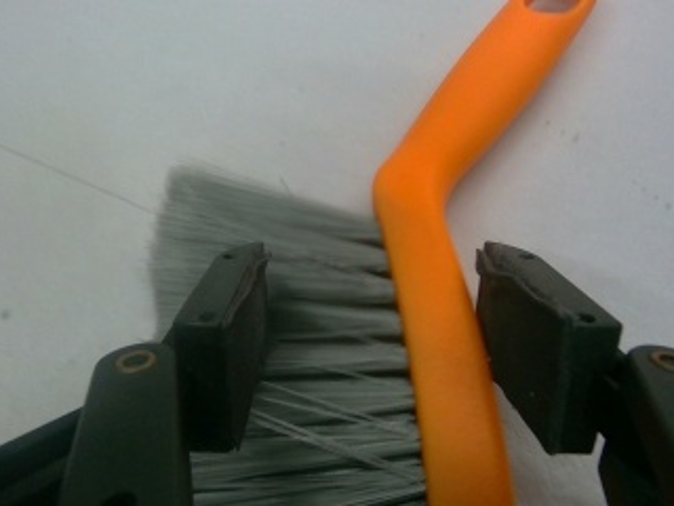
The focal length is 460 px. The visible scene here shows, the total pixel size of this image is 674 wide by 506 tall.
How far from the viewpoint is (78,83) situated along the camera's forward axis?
6.89 inches

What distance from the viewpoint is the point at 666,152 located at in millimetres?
129

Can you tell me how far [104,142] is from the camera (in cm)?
16.1

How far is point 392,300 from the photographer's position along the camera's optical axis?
10.1cm

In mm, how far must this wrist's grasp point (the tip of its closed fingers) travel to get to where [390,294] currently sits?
13

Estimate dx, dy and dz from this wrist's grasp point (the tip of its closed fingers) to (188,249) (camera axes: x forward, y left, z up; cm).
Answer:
(2.2, 5.1, 0.7)

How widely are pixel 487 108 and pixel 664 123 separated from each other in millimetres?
54

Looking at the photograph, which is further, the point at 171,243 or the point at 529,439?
the point at 171,243

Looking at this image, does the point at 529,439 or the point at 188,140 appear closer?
the point at 529,439

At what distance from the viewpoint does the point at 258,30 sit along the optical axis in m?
0.17

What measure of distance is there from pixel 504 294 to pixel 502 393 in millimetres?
22

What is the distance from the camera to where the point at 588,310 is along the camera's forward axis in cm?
6.9

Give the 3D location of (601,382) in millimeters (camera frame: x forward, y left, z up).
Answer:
(67, -39, -19)

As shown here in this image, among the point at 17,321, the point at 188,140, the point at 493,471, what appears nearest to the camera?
the point at 493,471

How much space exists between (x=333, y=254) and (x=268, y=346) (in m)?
0.03

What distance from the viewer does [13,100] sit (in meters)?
0.18

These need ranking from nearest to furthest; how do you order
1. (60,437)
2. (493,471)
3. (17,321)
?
1. (60,437)
2. (493,471)
3. (17,321)

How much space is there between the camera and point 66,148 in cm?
16.2

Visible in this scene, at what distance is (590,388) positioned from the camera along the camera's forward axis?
0.223 feet

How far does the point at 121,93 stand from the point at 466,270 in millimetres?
142

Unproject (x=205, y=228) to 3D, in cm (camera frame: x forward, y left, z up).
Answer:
(13.2, 3.8, 0.7)

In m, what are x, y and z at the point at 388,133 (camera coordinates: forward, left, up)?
(0.146, -0.016, 0.038)

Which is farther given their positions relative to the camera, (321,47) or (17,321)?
(321,47)

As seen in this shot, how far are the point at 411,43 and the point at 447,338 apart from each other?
11.4cm

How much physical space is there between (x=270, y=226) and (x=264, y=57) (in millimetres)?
79

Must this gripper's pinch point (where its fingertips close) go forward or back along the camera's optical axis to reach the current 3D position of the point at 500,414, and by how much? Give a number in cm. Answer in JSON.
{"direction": "back", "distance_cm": 2.2}

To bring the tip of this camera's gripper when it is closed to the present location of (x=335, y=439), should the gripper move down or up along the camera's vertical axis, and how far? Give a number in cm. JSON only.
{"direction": "down", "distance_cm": 3.1}
